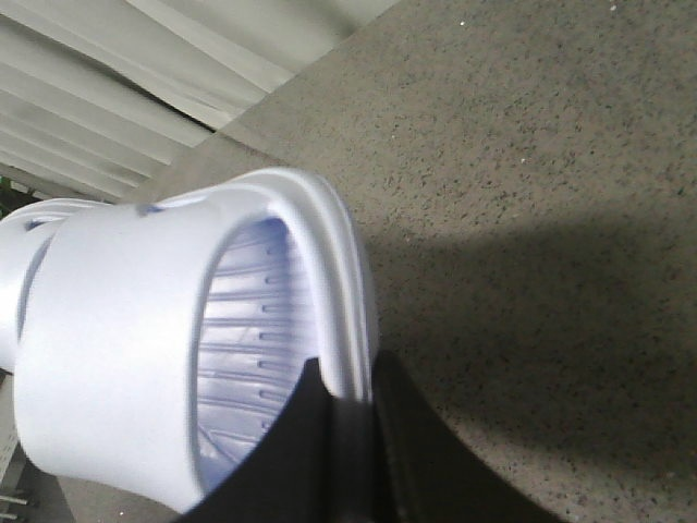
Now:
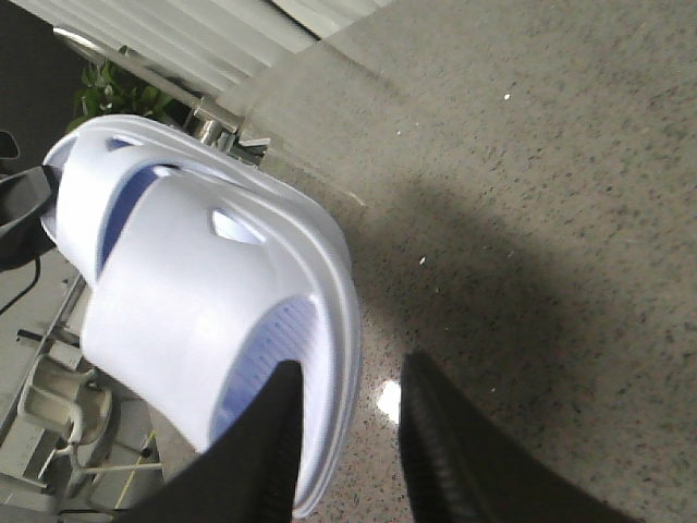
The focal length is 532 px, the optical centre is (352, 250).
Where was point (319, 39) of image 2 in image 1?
[214, 131]
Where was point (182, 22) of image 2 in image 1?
[73, 134]
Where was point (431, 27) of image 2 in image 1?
[318, 99]
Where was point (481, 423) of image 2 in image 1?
on the gripper
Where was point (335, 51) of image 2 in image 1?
[231, 140]
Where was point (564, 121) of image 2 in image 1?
[442, 143]
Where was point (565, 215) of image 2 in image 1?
[459, 212]
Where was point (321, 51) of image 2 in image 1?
[218, 142]
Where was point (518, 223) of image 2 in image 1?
[423, 230]
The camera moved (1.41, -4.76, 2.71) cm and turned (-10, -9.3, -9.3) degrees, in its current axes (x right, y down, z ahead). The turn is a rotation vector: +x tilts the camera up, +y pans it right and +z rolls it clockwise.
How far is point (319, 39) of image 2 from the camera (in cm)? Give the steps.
In image 1: (214, 131)
Lens distortion: small
Without the rotation = (214, 131) rotated by (10, 9.3, 9.3) degrees = (327, 18)
Disparity in y = 18 − 39 = -21 px
Pixels from centre = 18 − 250 = -232 px
Depth = (focal length × move down − pixels from centre × move ahead) / disparity = (532 × (-4.76) − (-232) × 2.71) / (-21) = (-2532.32 − (-628.72)) / (-21) = -1903.6 / (-21) = 90.6 cm
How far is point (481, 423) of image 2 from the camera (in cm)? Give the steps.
In image 1: it moves with the camera, so can't triangulate
Depth by eye ≈ 8.5 cm
